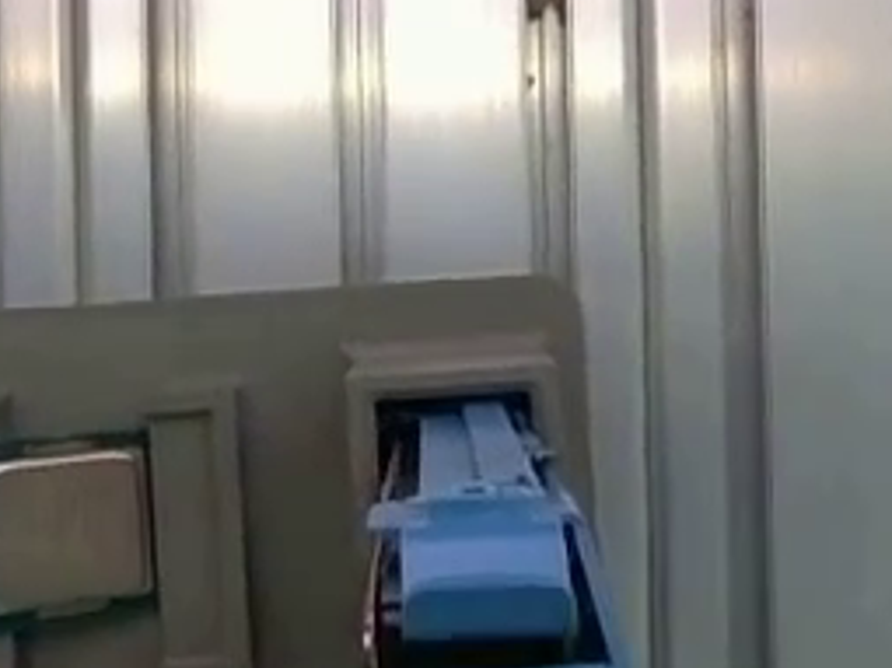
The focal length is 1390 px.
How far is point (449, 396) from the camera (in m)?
0.256
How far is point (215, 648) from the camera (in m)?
0.273
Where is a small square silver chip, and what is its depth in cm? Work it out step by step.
Position in the image: (57, 508)
Endpoints: (58, 450), (70, 611)
Span in the image = sqrt((70 - 58)^2 + (611 - 450)^2) = 161 px
Physical span ≈ 3.2 cm
Distance = focal length * physical span / span in the image = 1390 * 3.2 / 161 = 27.6 cm
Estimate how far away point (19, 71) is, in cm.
29.3
